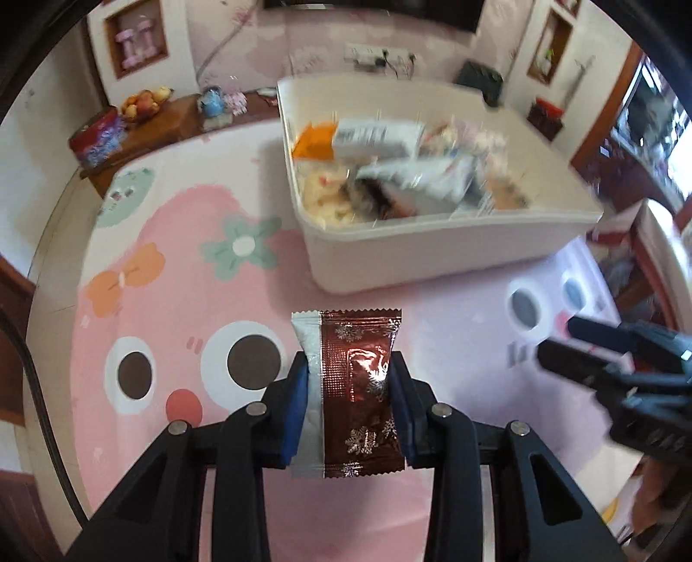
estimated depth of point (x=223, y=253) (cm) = 21.7
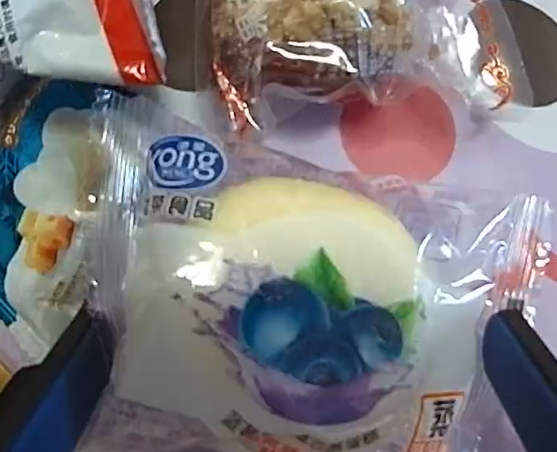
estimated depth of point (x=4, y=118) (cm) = 11.4
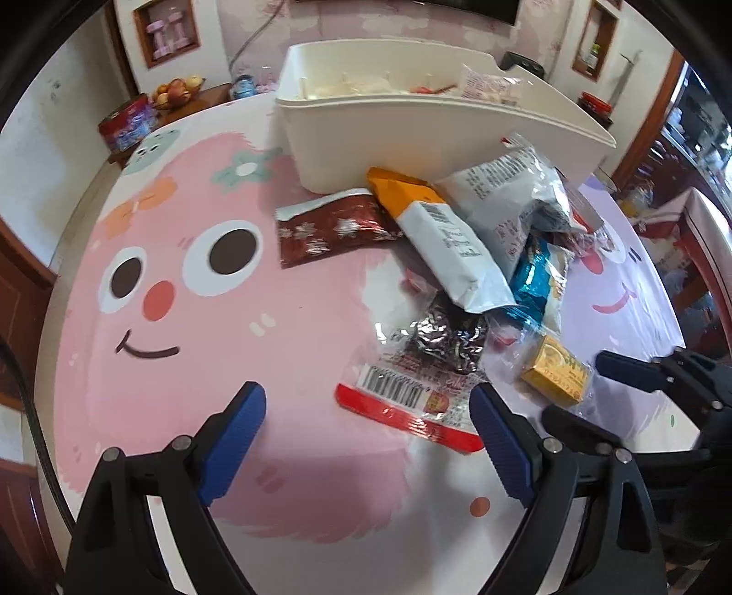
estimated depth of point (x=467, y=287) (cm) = 13.7
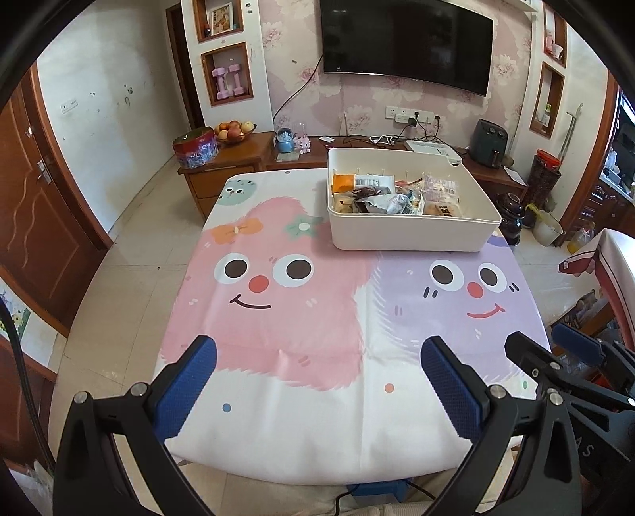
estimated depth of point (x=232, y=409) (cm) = 26.6
